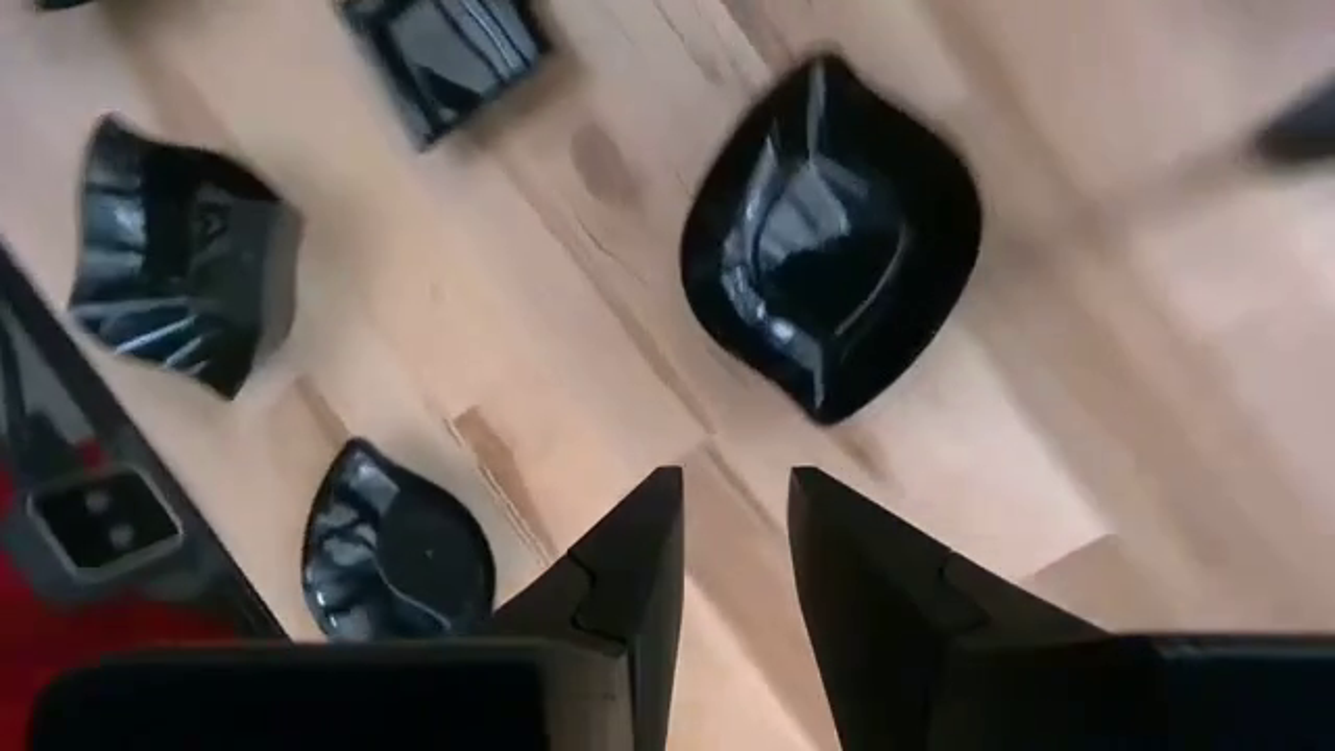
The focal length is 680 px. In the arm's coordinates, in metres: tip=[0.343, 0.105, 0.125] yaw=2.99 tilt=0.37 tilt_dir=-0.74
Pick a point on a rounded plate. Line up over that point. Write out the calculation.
Rounded plate: pixel (397, 547)
Going straight down, the gripper lands at: (822, 385)
Error right in the image: about -0.155 m
Error up in the image: about -0.069 m
Image right, in the arm's axes = (cos(yaw), sin(yaw)) = (cos(2.99), sin(2.99)) = (-0.989, 0.151)
Image up, in the arm's axes = (-sin(yaw), cos(yaw)) = (-0.151, -0.989)
Move = error right * image right + error up * image up = -0.155 * (-0.989, 0.151) + (-0.069) * (-0.151, -0.989) = (0.164, 0.045) m
New position = tip + move = (0.343, 0.105) + (0.164, 0.045) = (0.507, 0.150) m
Length of the move = sqrt(0.164^2 + 0.045^2) = 0.170 m
Lined up before moving (within 0.02 m)? 0.170 >= 0.02, so no
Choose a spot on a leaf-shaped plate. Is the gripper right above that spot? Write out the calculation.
Leaf-shaped plate: pixel (837, 230)
Going straight down, the gripper lands at: (822, 385)
Error right in the image: about 0.003 m
Error up in the image: about 0.048 m
Image right, in the arm's axes = (cos(yaw), sin(yaw)) = (cos(2.99), sin(2.99)) = (-0.989, 0.151)
Image up, in the arm's axes = (-sin(yaw), cos(yaw)) = (-0.151, -0.989)
Move = error right * image right + error up * image up = 0.003 * (-0.989, 0.151) + 0.048 * (-0.151, -0.989) = (-0.010, -0.047) m
New position = tip + move = (0.343, 0.105) + (-0.010, -0.047) = (0.333, 0.058) m
Length of the move = sqrt((-0.010)^2 + (-0.047)^2) = 0.048 m
Lined up (within 0.02 m)? 0.048 >= 0.02, so no
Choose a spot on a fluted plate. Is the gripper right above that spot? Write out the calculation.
Fluted plate: pixel (180, 249)
Going straight down, the gripper lands at: (822, 385)
Error right in the image: about -0.240 m
Error up in the image: about 0.043 m
Image right, in the arm's axes = (cos(yaw), sin(yaw)) = (cos(2.99), sin(2.99)) = (-0.989, 0.151)
Image up, in the arm's axes = (-sin(yaw), cos(yaw)) = (-0.151, -0.989)
Move = error right * image right + error up * image up = -0.240 * (-0.989, 0.151) + 0.043 * (-0.151, -0.989) = (0.231, -0.079) m
New position = tip + move = (0.343, 0.105) + (0.231, -0.079) = (0.574, 0.026) m
Length of the move = sqrt(0.231^2 + (-0.079)^2) = 0.244 m
Lined up (within 0.02 m)? 0.244 >= 0.02, so no
